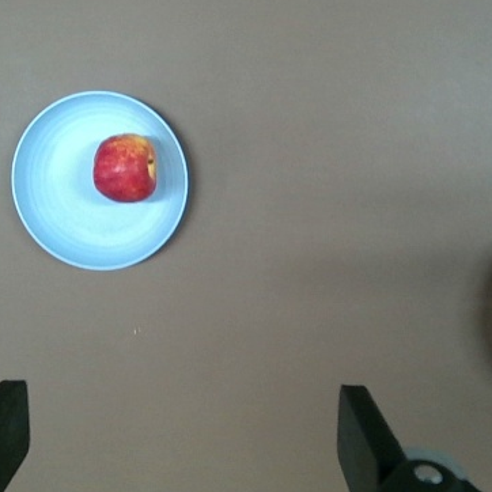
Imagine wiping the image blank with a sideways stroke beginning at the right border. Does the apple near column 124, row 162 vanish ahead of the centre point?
No

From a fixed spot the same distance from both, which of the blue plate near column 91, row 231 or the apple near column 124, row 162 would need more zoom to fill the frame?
The apple

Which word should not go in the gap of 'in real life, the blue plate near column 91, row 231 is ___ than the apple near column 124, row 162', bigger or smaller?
Smaller

